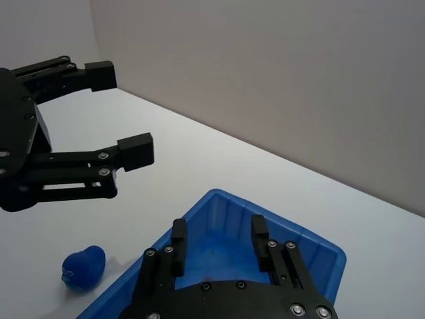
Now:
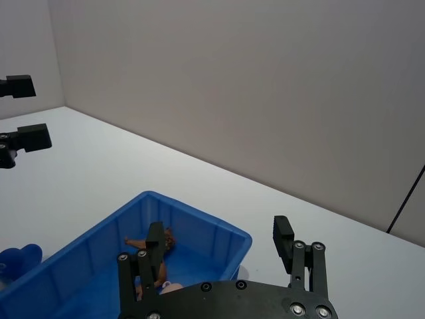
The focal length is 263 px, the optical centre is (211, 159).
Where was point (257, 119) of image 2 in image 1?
[330, 103]
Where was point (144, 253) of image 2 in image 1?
on the gripper
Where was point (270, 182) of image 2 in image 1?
[337, 175]
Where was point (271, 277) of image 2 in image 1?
[358, 294]
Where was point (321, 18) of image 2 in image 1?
out of view
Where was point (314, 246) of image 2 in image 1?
on the gripper
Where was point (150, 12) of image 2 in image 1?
out of view
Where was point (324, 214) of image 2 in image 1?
[404, 217]
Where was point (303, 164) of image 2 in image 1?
[383, 158]
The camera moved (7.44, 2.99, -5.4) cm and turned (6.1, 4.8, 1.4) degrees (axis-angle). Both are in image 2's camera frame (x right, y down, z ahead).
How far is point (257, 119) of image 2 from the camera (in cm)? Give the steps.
Same point in image 1: (330, 103)
Lens distortion: small
With the camera's turn undone = (330, 103) rotated by (-6.1, -4.8, -1.4) degrees = (302, 131)
Parallax in x = 302 - 257 = 45 px
Pixels from centre = 302 - 211 = 91 px
Depth = (focal length × move right - pixels from centre × move ahead) / parallax = (263 × 7.44 - 91 × (-5.4)) / 45 = (1956.72 - (-491.4)) / 45 = 2448.12 / 45 = 54.4 cm
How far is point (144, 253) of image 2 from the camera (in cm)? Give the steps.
Same point in image 1: it moves with the camera, so can't triangulate
Depth ≈ 14.7 cm
